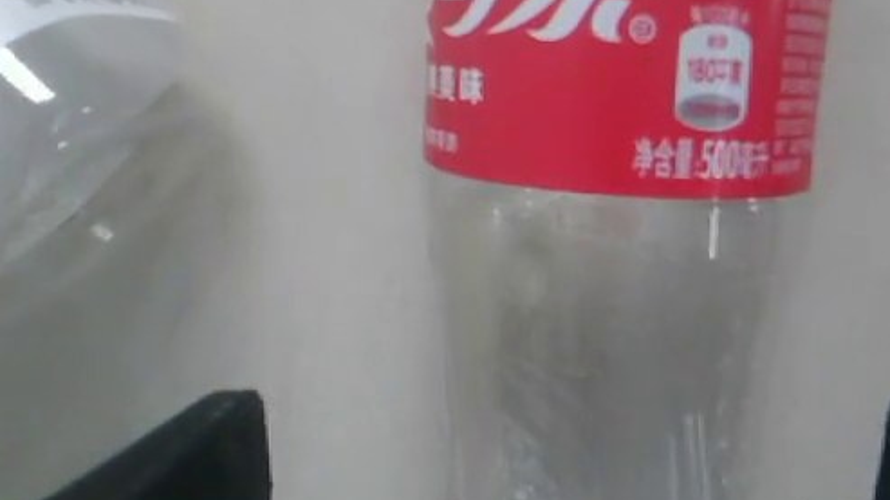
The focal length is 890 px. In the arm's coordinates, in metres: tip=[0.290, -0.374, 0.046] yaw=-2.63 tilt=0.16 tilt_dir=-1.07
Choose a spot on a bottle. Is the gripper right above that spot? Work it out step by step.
Bottle: pixel (605, 284)
Going straight down, the gripper lands at: (582, 319)
Error right in the picture ≈ 0.004 m
Error up in the picture ≈ 0.007 m
Picture right, in the arm's axes = (cos(yaw), sin(yaw)) = (cos(-2.63), sin(-2.63)) = (-0.872, -0.490)
Picture up, in the arm's axes = (-sin(yaw), cos(yaw)) = (0.490, -0.872)
Move = error right · picture right + error up · picture up = 0.004 · (-0.872, -0.490) + 0.007 · (0.490, -0.872) = (0.000, -0.008) m
Goal = tip + move = (0.290, -0.374) + (0.000, -0.008) = (0.290, -0.382) m
Length of the move = √(0.000² + (-0.008)²) = 0.008 m
Lined up (within 0.02 m)? 0.008 < 0.02, so yes
